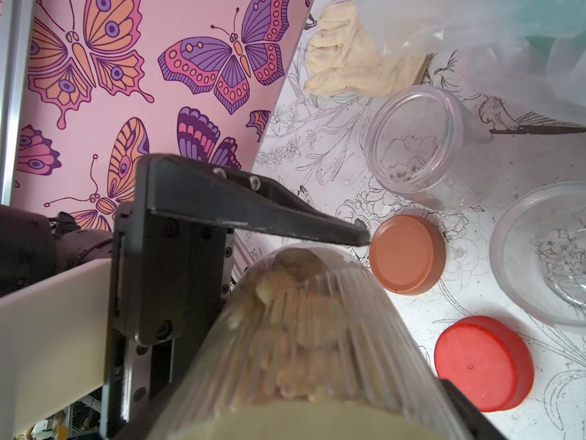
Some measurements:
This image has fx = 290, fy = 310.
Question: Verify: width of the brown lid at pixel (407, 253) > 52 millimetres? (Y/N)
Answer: Y

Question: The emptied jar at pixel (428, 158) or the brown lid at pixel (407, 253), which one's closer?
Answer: Between the brown lid at pixel (407, 253) and the emptied jar at pixel (428, 158), the one more in the foreground is the emptied jar.

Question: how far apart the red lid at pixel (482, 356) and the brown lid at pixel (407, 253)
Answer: distance from the red lid at pixel (482, 356) to the brown lid at pixel (407, 253) is roughly 110 millimetres

